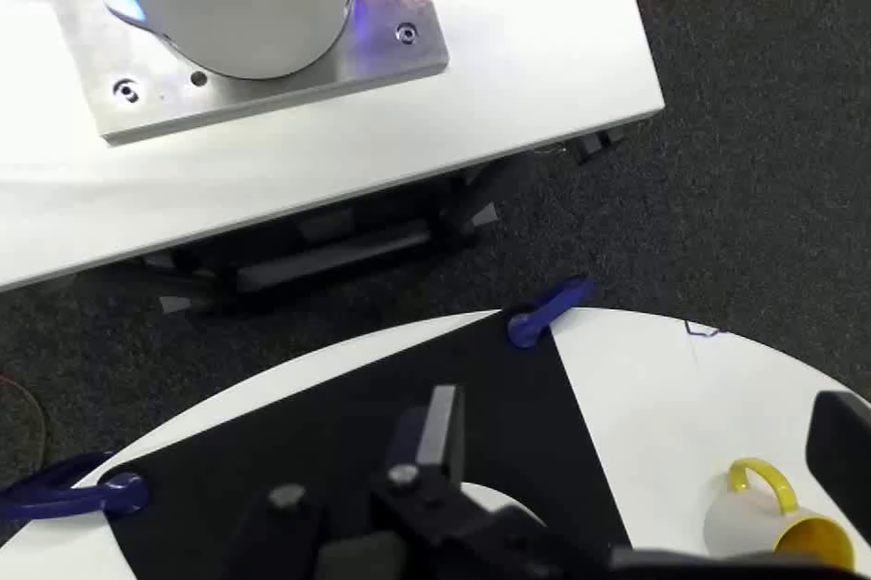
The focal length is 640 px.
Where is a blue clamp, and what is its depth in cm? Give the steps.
Pixel: (566, 295)
Opposite edges: (511, 341), (584, 275)
Size in the image = sqrt((584 - 511)^2 + (341 - 275)^2) = 98 px
Physical size ≈ 8.6 cm
Depth = focal length * physical size / size in the image = 640 * 8.6 / 98 = 56.2 cm
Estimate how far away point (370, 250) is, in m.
1.214
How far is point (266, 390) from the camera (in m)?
0.498
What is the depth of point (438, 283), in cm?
127.7
